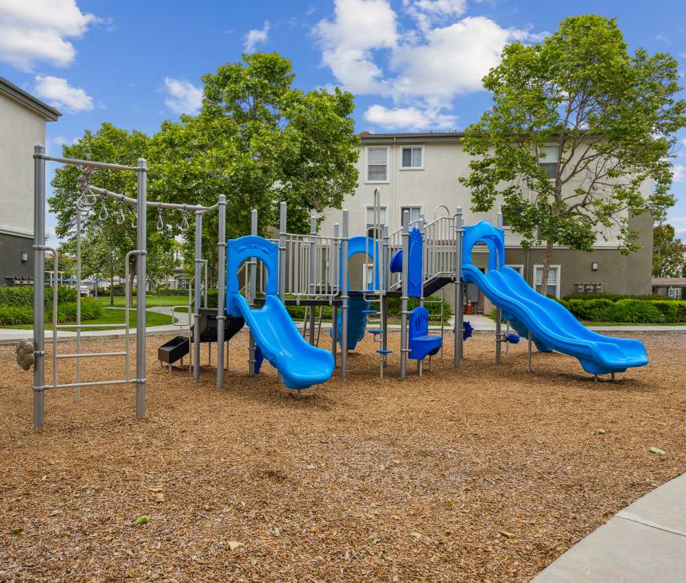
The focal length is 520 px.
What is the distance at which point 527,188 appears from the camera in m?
22.9

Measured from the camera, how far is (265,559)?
9.46 feet

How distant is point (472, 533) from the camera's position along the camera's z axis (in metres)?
3.23

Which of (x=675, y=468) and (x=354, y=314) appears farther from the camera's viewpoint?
(x=354, y=314)

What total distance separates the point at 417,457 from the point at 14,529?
9.99 ft

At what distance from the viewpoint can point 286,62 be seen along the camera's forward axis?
20312 mm

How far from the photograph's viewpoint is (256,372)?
921 centimetres

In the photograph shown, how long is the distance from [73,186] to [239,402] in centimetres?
2632

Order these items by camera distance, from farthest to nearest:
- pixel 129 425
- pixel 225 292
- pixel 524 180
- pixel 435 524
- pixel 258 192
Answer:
pixel 524 180
pixel 258 192
pixel 225 292
pixel 129 425
pixel 435 524

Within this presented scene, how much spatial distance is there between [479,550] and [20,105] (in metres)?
23.5

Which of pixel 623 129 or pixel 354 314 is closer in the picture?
pixel 354 314

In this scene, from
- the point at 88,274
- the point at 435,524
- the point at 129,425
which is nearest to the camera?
the point at 435,524

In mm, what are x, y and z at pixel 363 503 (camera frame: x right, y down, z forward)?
(140, 1468, 3641)

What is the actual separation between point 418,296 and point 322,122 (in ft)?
39.5

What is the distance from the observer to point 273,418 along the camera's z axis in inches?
236

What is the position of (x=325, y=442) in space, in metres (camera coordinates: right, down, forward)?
(-0.17, 1.45, 5.04)

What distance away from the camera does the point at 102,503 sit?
3.57 meters

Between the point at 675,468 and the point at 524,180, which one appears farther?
the point at 524,180

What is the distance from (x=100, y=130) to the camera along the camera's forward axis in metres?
29.4

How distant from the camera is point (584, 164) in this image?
21703 millimetres

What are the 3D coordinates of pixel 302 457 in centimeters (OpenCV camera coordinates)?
(-36, 145, 457)

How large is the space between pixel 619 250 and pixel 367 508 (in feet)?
77.8

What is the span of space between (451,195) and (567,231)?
19.4ft
